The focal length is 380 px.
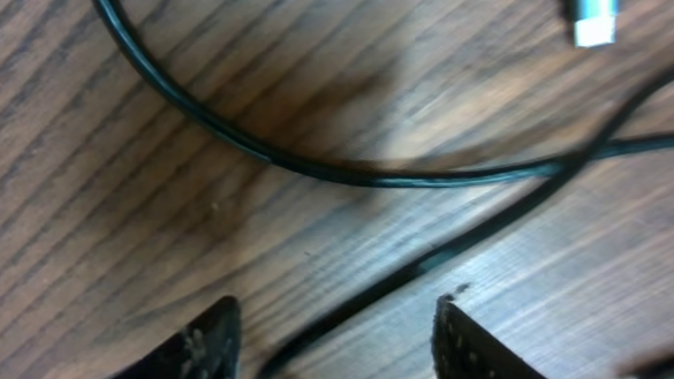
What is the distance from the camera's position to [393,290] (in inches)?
4.99

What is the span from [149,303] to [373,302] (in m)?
0.073

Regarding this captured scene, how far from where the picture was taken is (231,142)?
102 mm

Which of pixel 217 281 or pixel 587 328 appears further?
pixel 587 328

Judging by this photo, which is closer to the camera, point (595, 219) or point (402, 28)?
point (402, 28)

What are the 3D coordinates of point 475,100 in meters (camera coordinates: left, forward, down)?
(-0.039, 0.105, -0.025)

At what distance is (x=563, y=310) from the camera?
138 millimetres

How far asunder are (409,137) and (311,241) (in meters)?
0.043

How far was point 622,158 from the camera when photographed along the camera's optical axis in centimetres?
11.7

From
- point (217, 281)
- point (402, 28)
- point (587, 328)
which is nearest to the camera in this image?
point (402, 28)

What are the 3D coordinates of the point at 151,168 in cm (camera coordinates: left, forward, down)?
(5.1, 10.4, -0.6)

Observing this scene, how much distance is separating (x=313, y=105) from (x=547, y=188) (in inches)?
3.08

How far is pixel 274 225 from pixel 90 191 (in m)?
0.052

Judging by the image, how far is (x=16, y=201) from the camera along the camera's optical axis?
10.3 cm

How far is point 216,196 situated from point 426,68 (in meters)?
0.069

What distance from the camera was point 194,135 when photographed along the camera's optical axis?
10.1 centimetres

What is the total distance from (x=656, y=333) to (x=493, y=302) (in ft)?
0.247

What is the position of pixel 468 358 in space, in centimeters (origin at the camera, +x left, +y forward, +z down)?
(-2.5, 7.1, 3.2)

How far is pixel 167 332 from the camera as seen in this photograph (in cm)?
12.4

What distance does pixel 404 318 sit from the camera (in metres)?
0.132

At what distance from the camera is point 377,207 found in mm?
115

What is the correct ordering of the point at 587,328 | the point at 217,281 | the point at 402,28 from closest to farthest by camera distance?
the point at 402,28
the point at 217,281
the point at 587,328

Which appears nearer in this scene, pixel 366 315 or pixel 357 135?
pixel 357 135
